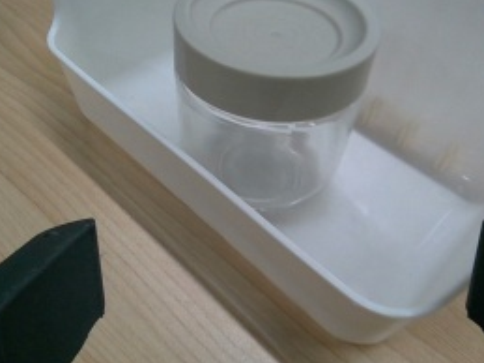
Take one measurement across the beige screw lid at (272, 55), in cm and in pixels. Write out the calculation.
Physical size ≈ 7.1 cm
Opposite edges: (174, 55), (372, 55)
Apparent size = 372 - 174 = 198 px
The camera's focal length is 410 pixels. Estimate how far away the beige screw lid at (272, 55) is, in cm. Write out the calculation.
Distance = focal length * physical size / apparent size = 410 * 7.1 / 198 = 14.7 cm
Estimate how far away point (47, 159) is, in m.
0.224
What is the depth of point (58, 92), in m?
0.258
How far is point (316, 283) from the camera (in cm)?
13.9
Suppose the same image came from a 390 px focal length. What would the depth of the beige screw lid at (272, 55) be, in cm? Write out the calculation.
Distance = focal length * physical size / apparent size = 390 * 7.1 / 198 = 14.0 cm
